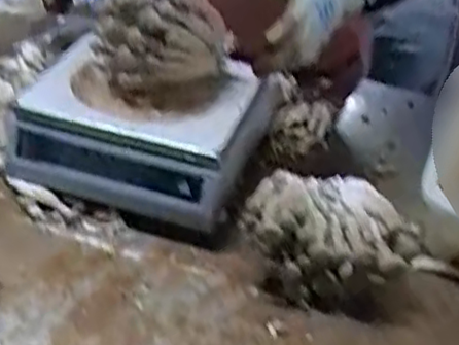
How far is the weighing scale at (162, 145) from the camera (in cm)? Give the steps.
Edge pixels: (21, 91), (247, 160)
True size ≈ 28.7 cm
Apparent size = sqrt((247 - 21)^2 + (160 - 91)^2) = 236 px
Focal length ≈ 690 px
Distance = focal length * true size / apparent size = 690 * 28.7 / 236 = 83.9 cm
